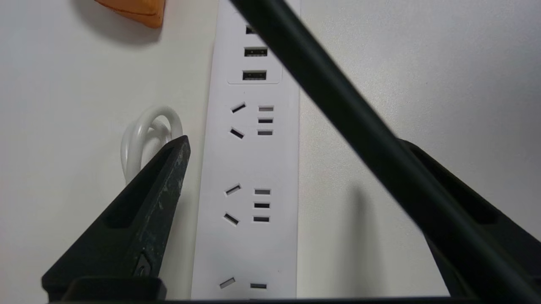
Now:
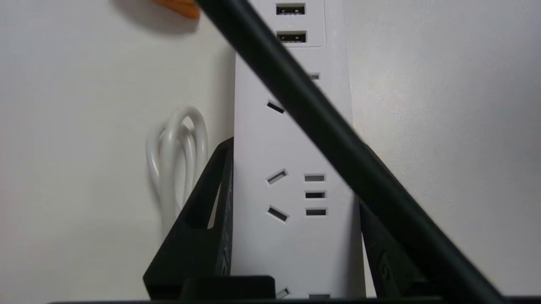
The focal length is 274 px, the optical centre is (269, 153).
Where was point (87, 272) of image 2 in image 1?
hidden
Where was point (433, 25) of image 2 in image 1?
[392, 24]
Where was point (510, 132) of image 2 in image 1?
[470, 128]
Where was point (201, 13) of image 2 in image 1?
[164, 22]
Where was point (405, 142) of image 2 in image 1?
hidden
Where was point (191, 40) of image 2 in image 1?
[155, 49]
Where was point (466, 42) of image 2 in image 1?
[425, 39]
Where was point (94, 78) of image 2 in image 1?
[61, 91]
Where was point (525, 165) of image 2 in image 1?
[485, 161]
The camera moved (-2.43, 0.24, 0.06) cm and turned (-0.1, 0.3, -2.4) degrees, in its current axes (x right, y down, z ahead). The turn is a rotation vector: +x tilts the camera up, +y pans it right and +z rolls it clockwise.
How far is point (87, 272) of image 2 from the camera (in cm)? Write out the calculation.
In image 1: hidden, so can't triangulate
Depth ≈ 16.6 cm
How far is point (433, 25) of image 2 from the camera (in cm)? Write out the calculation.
In image 1: (392, 24)
Lens distortion: small
Corrected for the turn = (392, 24) rotated by (0.1, -0.3, 2.4) degrees = (396, 29)
Disparity in x = 396 − 433 = -37 px
Pixels from centre = 396 − 269 = 127 px
Depth = (focal length × move right − pixels from centre × move ahead) / disparity = (274 × (-2.43) − 127 × 0.06) / (-37) = (-665.82 − 7.62) / (-37) = -673.44 / (-37) = 18.2 cm
